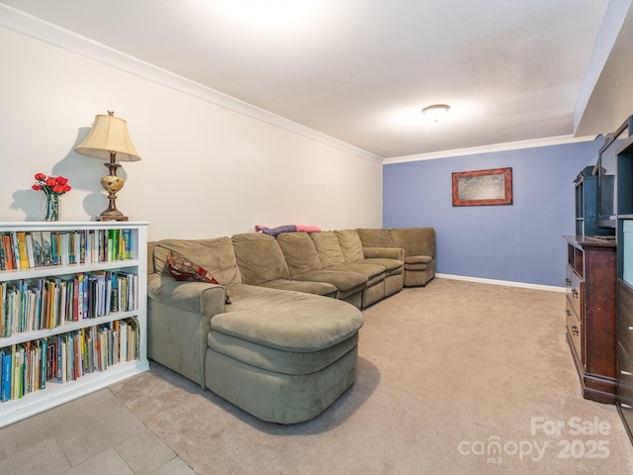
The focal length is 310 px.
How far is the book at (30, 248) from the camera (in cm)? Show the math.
Edge pixels: (29, 233), (31, 268)
Actual span ≈ 20.4 cm
Span in the image = sqrt((31 - 29)^2 + (268 - 233)^2) = 35 px
Depth = focal length * actual span / span in the image = 310 * 20.4 / 35 = 180.7 cm
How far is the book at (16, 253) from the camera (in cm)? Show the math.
Edge pixels: (14, 232), (18, 269)
Actual span ≈ 21.3 cm
Span in the image = sqrt((18 - 14)^2 + (269 - 232)^2) = 37 px
Depth = focal length * actual span / span in the image = 310 * 21.3 / 37 = 178.5 cm
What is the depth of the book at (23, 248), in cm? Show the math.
Edge pixels: (21, 232), (24, 268)
Actual span ≈ 21.2 cm
Span in the image = sqrt((24 - 21)^2 + (268 - 232)^2) = 36 px
Depth = focal length * actual span / span in the image = 310 * 21.2 / 36 = 182.6 cm
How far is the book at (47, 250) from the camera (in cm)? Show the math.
Edge pixels: (46, 231), (48, 266)
Actual span ≈ 21.3 cm
Span in the image = sqrt((48 - 46)^2 + (266 - 231)^2) = 35 px
Depth = focal length * actual span / span in the image = 310 * 21.3 / 35 = 188.7 cm
